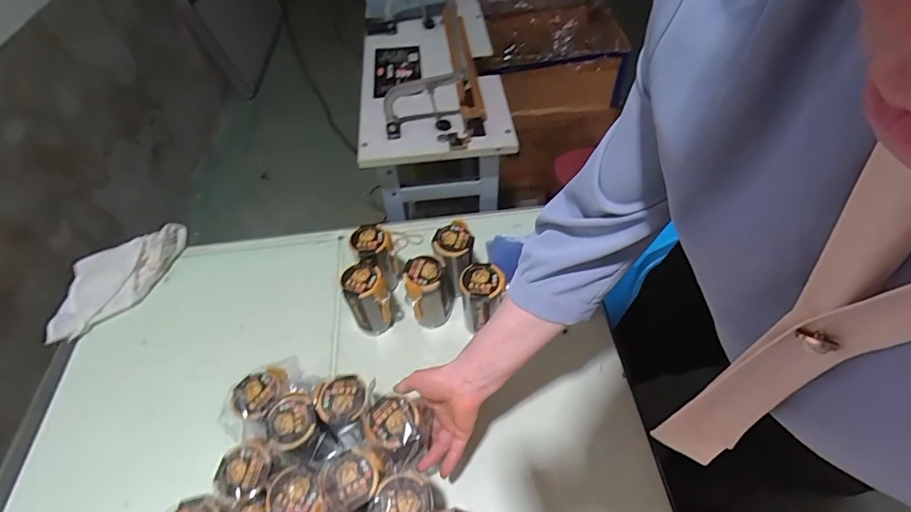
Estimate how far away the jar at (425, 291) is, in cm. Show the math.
Endpoints: (415, 257), (443, 324)
Real size ≈ 12.6 cm
Size in the image = √((443 - 415)² + (324 - 257)²) = 73 px
Focal length ≈ 460 px
Depth = focal length · real size / size in the image = 460 · 12.6 / 73 = 79.4 cm
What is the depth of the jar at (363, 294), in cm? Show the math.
Endpoints: (353, 264), (383, 333)
Real size ≈ 12.8 cm
Size in the image = √((383 - 353)² + (333 - 264)²) = 75 px
Depth = focal length · real size / size in the image = 460 · 12.8 / 75 = 78.5 cm
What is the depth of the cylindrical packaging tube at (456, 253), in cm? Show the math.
Endpoints: (432, 238), (460, 293)
Real size ≈ 11.0 cm
Size in the image = √((460 - 432)² + (293 - 238)²) = 62 px
Depth = focal length · real size / size in the image = 460 · 11.0 / 62 = 81.6 cm
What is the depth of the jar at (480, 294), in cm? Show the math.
Endpoints: (475, 262), (475, 333)
Real size ≈ 11.8 cm
Size in the image = 333 - 262 = 71 px
Depth = focal length · real size / size in the image = 460 · 11.8 / 71 = 76.5 cm
